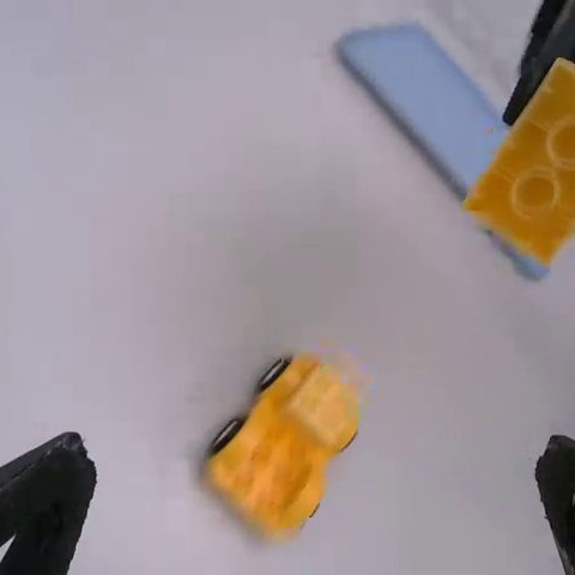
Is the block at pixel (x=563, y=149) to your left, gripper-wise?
no
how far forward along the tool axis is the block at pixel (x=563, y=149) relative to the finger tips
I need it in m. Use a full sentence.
Projected onto the approach axis, the distance from the fingertips to the block at pixel (x=563, y=149) comes to 0.055 meters.
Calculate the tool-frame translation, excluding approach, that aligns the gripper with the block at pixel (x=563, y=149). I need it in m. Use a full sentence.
To center the block at pixel (x=563, y=149) on the tool axis, the gripper moves 0.065 meters to the right and 0.053 meters up.
